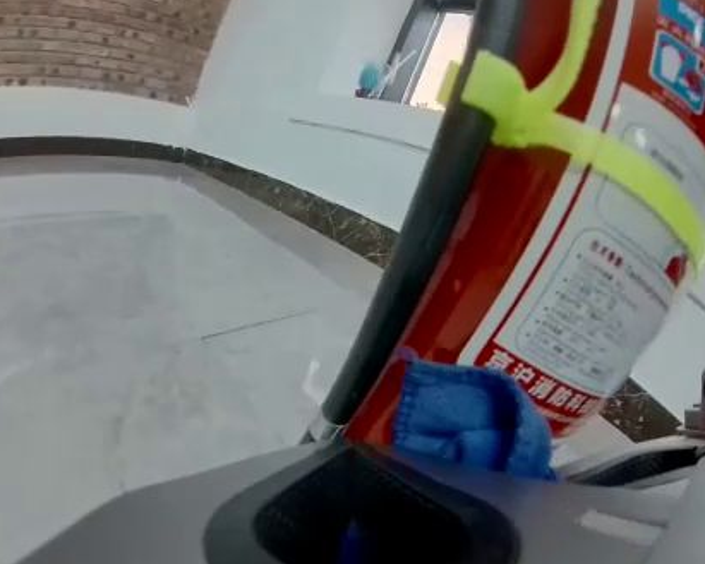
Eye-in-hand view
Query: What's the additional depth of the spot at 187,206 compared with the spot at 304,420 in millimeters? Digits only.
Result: 397
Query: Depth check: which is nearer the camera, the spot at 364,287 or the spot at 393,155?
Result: spot at 364,287
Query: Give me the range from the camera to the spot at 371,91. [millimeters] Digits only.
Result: 664
